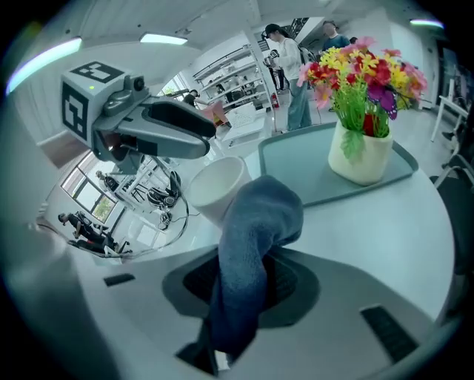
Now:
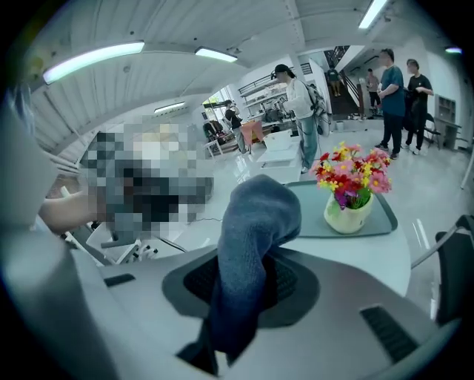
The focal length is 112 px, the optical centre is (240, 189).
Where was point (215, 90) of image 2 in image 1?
[168, 79]
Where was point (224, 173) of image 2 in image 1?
[192, 164]
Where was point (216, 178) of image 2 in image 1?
[184, 170]
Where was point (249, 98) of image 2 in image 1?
[205, 81]
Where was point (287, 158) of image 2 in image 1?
[255, 130]
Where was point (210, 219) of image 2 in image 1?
[187, 216]
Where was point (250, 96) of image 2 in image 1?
[206, 79]
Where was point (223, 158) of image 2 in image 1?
hidden
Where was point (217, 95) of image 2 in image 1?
[170, 84]
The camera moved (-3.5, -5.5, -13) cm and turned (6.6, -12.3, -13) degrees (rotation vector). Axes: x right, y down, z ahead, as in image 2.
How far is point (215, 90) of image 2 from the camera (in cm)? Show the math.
In image 1: (168, 79)
Lens distortion: too large to triangulate
Depth ~ 347.3 cm
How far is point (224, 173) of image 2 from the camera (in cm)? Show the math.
In image 1: (192, 164)
Lens distortion: small
Without the rotation = (192, 164) rotated by (-6.6, 12.3, 13) degrees = (224, 172)
Parallax in y = 172 - 173 = -1 px, too small to triangulate
Depth ~ 262.1 cm
